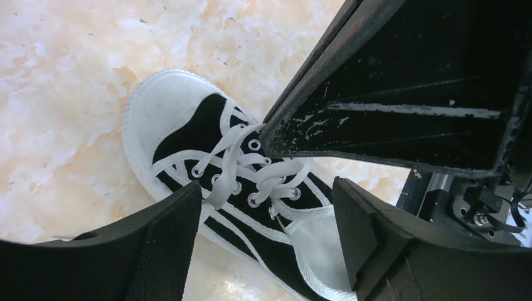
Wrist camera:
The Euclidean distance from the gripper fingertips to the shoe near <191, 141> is 0.073 metres.
